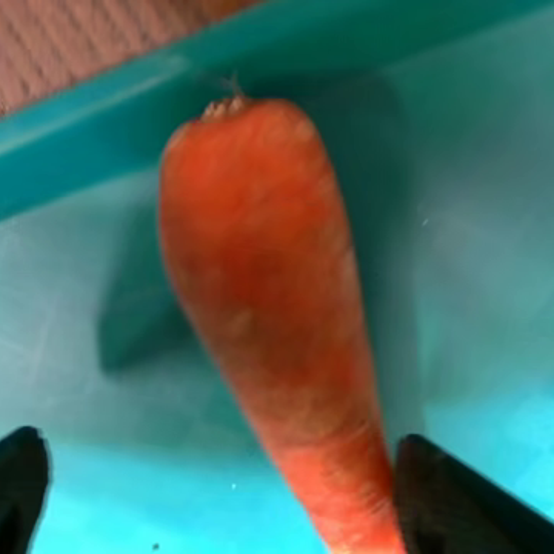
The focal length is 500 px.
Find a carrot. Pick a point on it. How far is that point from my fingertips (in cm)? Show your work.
Where the fingertips would meet: pixel (216, 455), depth ≈ 9.5 cm
Carrot: pixel (253, 216), depth ≈ 7.0 cm
Forward = object depth - fingertip depth = 7.0 - 9.5 = -2.5 cm
Right of the fingertips ≈ 0.5 cm
Down from the fingertips ≈ -4.2 cm
Distance = sqrt(forward^2 + right^2 + down^2) = sqrt((-2.5)^2 + 0.5^2 + (-4.2)^2) = 4.9 cm
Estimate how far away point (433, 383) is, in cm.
10.8
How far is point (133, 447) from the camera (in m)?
0.12
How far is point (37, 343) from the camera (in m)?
0.11
